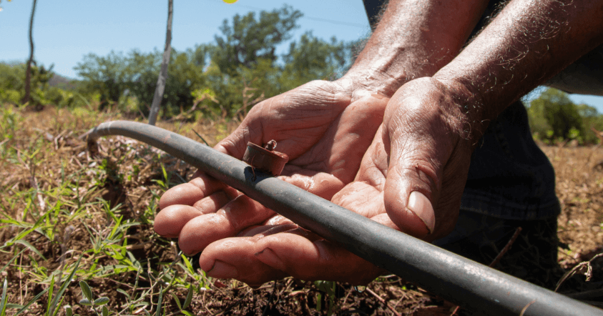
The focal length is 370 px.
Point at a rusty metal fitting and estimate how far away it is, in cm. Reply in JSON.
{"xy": [266, 158], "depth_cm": 22.2}
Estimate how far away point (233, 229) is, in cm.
23.4
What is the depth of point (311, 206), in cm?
18.9
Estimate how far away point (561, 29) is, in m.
0.26
